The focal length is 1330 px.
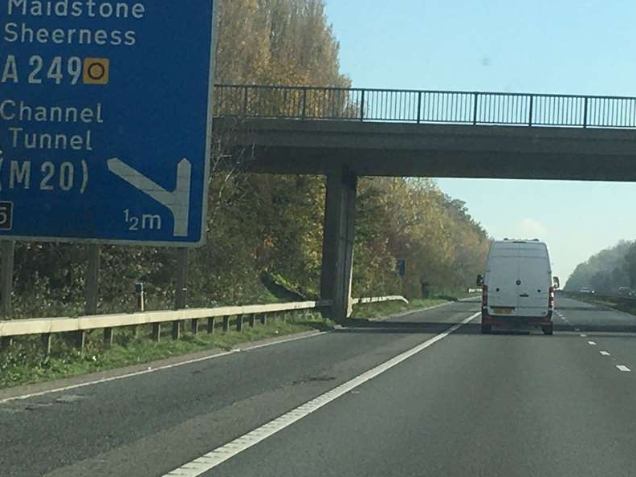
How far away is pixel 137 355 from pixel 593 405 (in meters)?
9.34

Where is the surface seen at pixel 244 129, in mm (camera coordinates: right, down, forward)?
(-2426, -3601, 44174)

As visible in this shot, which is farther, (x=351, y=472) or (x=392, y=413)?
(x=392, y=413)

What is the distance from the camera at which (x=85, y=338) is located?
74.3ft

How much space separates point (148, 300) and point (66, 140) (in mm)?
15212

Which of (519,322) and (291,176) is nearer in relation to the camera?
(519,322)

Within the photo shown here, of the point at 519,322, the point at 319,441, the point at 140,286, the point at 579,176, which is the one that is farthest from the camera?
the point at 579,176

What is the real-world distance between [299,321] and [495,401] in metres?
25.2

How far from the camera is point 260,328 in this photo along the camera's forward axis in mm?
35551

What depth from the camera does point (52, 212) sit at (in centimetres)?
2185

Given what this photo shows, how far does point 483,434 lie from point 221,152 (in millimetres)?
30879

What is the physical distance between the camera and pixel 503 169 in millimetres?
48735

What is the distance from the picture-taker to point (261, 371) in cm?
2118

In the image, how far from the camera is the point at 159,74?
72.0ft

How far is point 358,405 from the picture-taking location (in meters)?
15.8

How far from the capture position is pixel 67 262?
3905cm

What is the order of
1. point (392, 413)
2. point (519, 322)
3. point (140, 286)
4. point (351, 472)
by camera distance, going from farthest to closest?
1. point (519, 322)
2. point (140, 286)
3. point (392, 413)
4. point (351, 472)

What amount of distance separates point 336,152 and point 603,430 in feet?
108

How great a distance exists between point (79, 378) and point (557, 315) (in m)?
52.9

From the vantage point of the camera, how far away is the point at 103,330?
24.5 metres

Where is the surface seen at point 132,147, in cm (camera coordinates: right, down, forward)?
(-300, -149, 2183)

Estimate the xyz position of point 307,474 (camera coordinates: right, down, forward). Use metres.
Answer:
(-0.08, 1.77, 10.09)

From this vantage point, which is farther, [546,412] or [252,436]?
[546,412]
